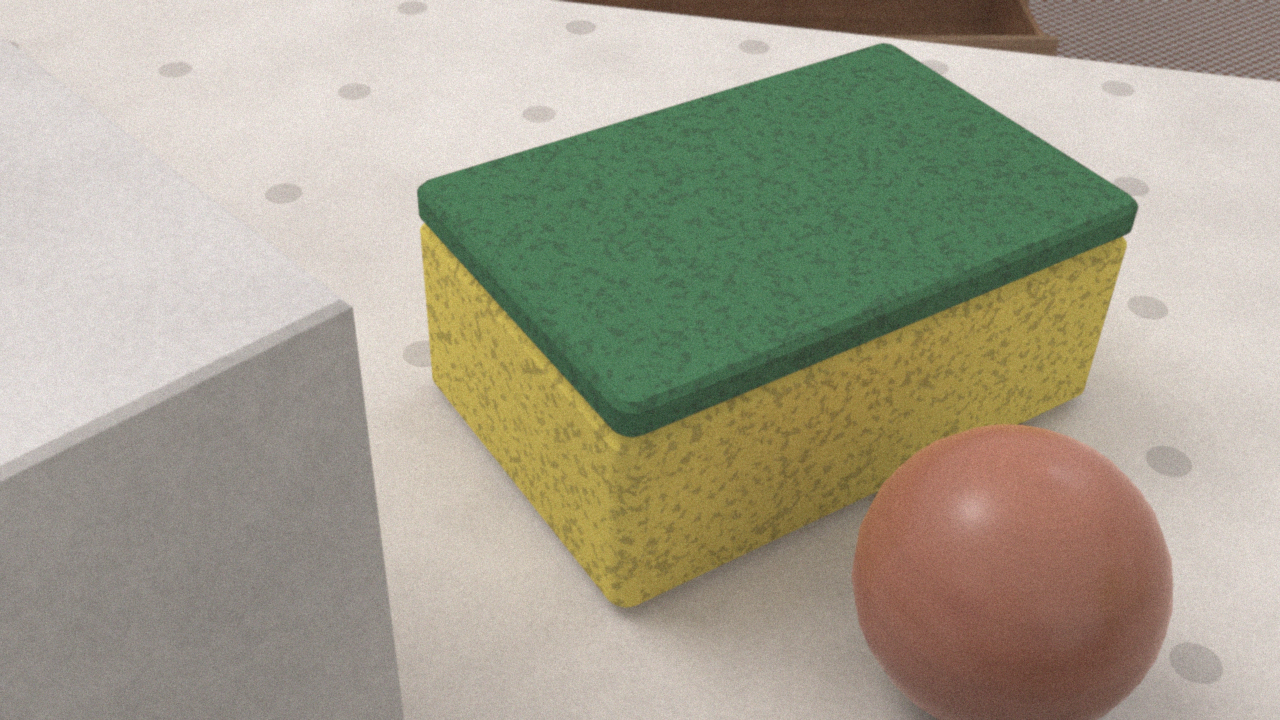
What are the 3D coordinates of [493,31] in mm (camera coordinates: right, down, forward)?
(-34, -77, 341)

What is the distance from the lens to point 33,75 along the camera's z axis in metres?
0.161

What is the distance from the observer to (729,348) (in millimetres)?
189

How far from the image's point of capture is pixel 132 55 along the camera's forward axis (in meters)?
0.327

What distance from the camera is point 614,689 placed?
0.642ft

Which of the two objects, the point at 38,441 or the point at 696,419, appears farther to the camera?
the point at 696,419

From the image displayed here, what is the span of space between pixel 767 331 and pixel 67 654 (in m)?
0.098

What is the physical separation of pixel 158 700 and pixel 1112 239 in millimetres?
152

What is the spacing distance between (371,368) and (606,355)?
0.071 metres

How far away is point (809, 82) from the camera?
0.245m

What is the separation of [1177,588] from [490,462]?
0.105 meters

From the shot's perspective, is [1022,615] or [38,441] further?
[1022,615]

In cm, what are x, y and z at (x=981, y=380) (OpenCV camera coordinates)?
(5.2, 0.3, 22.2)

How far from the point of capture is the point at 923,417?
219 millimetres

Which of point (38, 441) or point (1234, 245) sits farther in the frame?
point (1234, 245)

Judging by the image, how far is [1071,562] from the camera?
16.7 cm

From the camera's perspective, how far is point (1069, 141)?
30.9 centimetres
